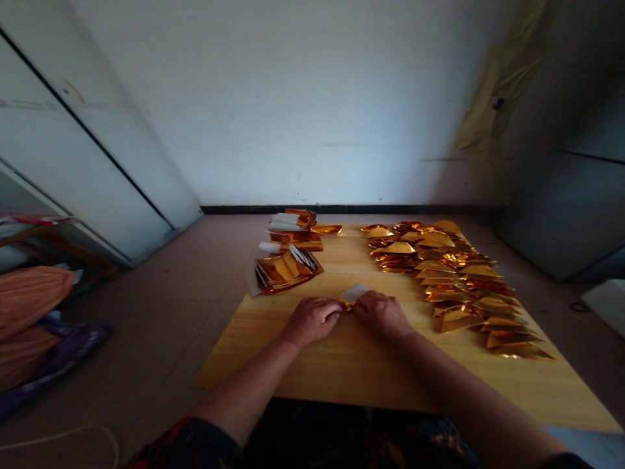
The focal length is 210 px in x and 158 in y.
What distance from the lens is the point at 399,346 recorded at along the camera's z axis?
0.309 m

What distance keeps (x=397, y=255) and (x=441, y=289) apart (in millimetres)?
155

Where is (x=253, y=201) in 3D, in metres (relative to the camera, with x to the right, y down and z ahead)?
(-0.487, -0.370, 1.757)

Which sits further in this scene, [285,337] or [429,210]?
[429,210]

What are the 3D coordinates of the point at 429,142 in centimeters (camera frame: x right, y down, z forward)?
(79.4, -82.8, 130.5)

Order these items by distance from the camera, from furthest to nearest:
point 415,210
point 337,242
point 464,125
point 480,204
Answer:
point 415,210 > point 480,204 > point 464,125 > point 337,242

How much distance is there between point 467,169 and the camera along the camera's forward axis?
1.359 m

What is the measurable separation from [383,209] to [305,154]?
907mm

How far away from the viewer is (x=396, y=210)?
184.5 centimetres

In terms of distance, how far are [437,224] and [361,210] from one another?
1.220 metres

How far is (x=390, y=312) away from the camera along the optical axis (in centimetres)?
35.6

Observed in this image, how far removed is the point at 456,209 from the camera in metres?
1.572

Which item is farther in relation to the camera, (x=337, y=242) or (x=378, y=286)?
(x=337, y=242)

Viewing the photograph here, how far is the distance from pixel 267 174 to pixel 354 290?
1.452 meters

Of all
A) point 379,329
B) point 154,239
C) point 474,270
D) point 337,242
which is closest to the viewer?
point 379,329

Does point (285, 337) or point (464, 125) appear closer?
point (285, 337)

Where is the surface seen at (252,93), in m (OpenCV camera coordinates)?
(-0.351, -1.105, 1.229)

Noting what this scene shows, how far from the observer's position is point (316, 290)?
0.487 meters

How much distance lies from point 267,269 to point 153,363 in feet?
2.835

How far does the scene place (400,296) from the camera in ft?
1.441

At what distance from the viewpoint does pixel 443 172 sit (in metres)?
1.427

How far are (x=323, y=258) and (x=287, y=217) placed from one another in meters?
0.202

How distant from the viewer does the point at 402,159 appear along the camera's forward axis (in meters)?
1.438
